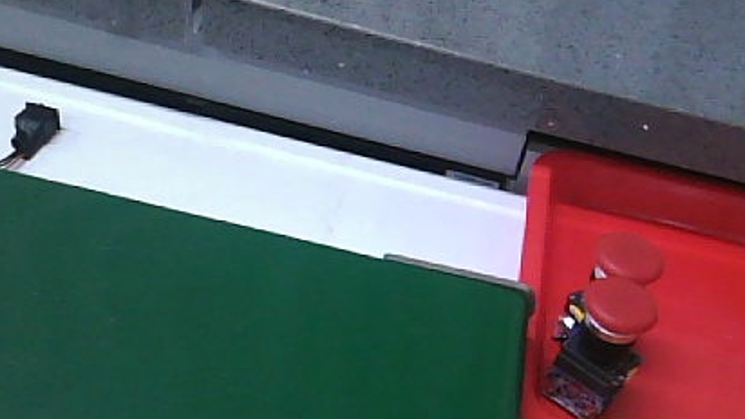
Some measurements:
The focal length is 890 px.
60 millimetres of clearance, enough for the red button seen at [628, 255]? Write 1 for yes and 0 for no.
1
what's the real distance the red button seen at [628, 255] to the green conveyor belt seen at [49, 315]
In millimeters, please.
about 281 millimetres
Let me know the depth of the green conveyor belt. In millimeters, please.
about 381 millimetres
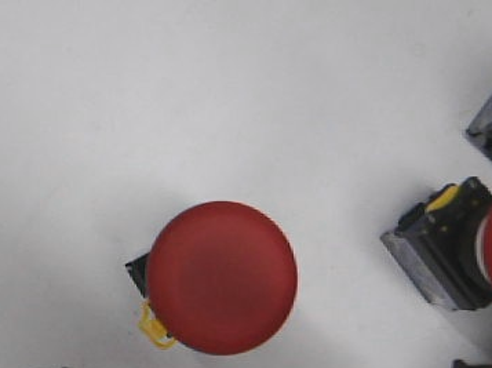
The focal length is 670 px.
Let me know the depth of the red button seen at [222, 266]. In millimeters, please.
about 167 millimetres
